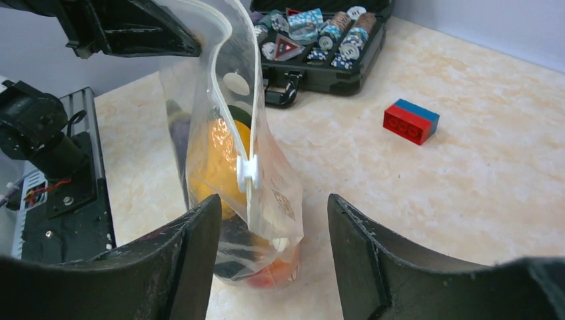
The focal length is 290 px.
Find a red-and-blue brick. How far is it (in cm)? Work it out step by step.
Pixel: (410, 120)
Opposite edges: (385, 111), (434, 132)
Size in pixels = √((434 - 385)² + (132 - 111)²) = 53 px
Real size ≈ 7.4 cm
Distance from the camera = focal length × real size / size in pixels = 290 × 7.4 / 53 = 40.5 cm
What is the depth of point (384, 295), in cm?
7.1
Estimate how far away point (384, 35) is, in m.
0.574
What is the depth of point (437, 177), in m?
0.364
